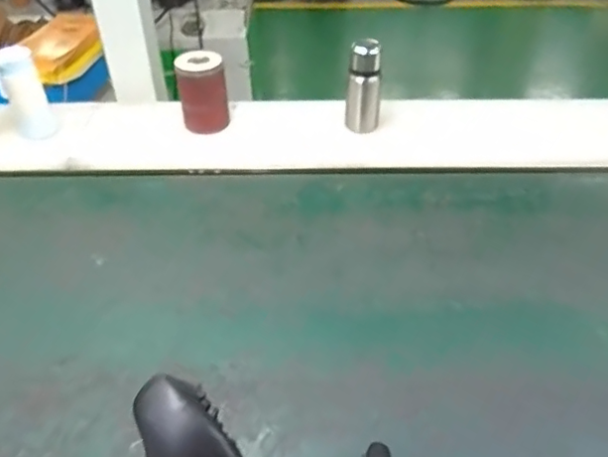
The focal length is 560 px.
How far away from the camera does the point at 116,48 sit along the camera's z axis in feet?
4.159

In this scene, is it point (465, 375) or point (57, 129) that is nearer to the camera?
point (465, 375)

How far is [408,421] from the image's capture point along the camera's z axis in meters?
0.752

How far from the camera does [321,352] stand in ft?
2.753

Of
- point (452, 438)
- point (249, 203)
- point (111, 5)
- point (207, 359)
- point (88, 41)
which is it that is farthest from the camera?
point (88, 41)

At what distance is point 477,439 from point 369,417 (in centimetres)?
14.4

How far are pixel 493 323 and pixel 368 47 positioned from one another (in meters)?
0.606

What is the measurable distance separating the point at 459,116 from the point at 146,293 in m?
0.781

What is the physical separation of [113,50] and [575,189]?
1.050 metres

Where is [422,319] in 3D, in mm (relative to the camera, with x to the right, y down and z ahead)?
(186, 143, 878)

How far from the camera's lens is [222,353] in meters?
0.836

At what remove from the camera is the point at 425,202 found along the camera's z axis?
1.127m

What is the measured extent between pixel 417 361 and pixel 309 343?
0.530 ft

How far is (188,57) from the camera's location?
1161mm

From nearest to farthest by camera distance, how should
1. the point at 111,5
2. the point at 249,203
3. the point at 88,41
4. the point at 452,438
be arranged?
the point at 452,438, the point at 249,203, the point at 111,5, the point at 88,41

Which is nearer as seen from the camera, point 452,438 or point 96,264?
point 452,438

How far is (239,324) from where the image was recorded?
87.6 cm

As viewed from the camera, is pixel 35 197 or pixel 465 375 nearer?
pixel 465 375

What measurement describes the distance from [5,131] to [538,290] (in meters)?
1.142

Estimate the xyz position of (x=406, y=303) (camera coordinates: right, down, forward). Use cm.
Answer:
(16.6, 12.2, 90.6)

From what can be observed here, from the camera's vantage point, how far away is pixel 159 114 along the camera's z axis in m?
1.300

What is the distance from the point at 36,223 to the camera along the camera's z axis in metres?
1.062

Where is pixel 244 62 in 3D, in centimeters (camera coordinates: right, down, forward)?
(-22.2, -61.9, 207.8)
